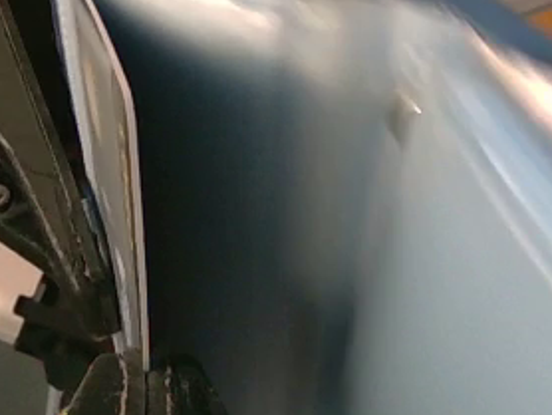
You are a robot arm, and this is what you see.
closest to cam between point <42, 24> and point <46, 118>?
point <46, 118>

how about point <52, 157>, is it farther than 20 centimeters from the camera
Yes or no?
no

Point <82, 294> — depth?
~13.1 centimeters

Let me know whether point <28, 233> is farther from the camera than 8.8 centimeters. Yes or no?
yes

